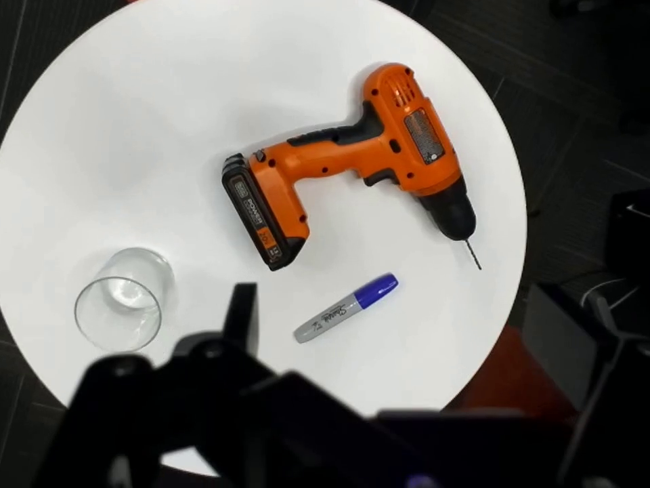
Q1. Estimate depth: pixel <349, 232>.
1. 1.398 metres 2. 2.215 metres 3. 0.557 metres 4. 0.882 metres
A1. 3

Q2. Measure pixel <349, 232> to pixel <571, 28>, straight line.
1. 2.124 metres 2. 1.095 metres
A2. 2

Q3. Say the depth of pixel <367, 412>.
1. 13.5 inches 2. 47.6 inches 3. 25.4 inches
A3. 3

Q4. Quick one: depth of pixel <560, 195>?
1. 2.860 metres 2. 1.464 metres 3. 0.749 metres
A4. 2

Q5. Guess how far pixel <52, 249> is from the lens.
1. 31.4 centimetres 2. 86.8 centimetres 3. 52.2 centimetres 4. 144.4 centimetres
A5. 3

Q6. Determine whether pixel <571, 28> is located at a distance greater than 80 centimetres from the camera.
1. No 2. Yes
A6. 2

